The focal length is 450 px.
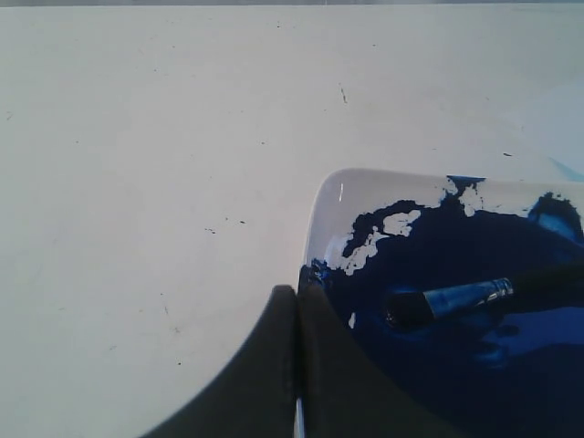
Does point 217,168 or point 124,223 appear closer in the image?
point 124,223

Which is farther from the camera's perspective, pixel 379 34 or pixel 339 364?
pixel 379 34

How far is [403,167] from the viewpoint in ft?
1.239

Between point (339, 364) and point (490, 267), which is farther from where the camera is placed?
point (490, 267)

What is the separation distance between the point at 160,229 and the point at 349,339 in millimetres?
255

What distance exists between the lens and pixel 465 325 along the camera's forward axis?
266mm

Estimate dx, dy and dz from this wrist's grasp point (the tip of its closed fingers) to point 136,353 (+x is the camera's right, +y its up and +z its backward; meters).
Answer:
(-0.088, -0.054, -0.132)

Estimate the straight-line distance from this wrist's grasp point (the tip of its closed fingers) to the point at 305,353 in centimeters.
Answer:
3.2

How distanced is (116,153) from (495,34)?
1.606ft

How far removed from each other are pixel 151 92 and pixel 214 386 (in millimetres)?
436

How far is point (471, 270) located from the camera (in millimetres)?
294

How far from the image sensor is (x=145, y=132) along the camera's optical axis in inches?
16.14

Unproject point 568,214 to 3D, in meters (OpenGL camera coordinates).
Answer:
(0.196, -0.011, -0.321)

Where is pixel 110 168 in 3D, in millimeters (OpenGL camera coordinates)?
(-148, 26, -370)

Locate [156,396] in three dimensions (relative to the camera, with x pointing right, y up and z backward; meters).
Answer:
(-0.070, -0.102, -0.235)

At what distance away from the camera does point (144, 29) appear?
580 mm

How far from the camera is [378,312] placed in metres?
0.269

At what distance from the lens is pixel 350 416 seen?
6.3cm

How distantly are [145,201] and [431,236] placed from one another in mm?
211

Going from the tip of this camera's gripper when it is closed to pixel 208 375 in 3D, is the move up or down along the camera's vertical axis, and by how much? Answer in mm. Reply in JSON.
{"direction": "down", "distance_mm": 63}

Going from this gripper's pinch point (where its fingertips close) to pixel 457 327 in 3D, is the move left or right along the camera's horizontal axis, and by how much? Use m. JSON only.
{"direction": "right", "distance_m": 0.095}

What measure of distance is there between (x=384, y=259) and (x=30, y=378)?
0.215m

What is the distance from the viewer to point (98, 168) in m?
0.369

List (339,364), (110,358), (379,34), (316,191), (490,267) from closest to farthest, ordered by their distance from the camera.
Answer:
1. (339,364)
2. (110,358)
3. (490,267)
4. (316,191)
5. (379,34)

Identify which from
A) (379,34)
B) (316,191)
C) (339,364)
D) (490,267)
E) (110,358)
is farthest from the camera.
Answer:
(379,34)

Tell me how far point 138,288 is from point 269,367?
22.6 cm

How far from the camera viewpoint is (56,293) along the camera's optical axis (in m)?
0.280
